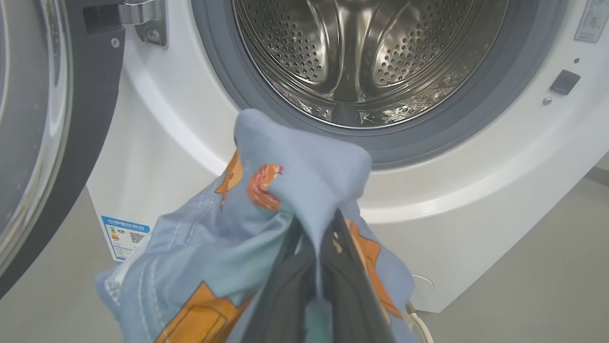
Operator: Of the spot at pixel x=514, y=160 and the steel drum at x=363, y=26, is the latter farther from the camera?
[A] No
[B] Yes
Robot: [B]
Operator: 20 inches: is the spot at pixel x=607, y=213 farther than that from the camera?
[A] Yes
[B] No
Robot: [A]
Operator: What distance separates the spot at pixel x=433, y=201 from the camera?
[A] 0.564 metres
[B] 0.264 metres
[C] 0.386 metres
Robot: [C]
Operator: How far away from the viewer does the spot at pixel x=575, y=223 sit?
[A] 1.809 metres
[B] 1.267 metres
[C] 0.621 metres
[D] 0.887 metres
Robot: [D]
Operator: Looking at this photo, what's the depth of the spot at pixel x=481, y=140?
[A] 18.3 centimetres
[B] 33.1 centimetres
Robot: [B]
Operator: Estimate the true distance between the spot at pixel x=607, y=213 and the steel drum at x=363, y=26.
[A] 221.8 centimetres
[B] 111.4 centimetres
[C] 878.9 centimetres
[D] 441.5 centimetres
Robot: [B]
